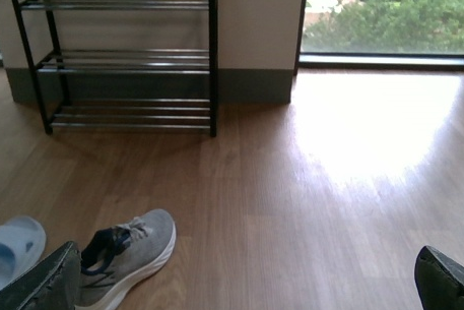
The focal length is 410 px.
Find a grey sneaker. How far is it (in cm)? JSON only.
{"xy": [124, 254], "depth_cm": 65.0}
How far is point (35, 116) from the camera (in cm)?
125.3
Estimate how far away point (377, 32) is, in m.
1.618
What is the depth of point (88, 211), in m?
0.863
